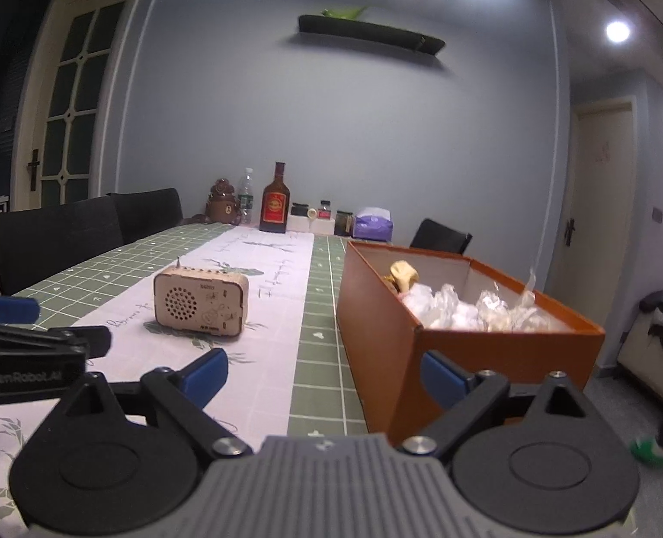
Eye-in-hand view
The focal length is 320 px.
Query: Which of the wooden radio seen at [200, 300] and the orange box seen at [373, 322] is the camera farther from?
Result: The wooden radio
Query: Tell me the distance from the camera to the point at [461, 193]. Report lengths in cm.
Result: About 130.4 cm
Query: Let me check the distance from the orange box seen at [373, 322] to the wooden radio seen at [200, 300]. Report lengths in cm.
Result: About 20.5 cm
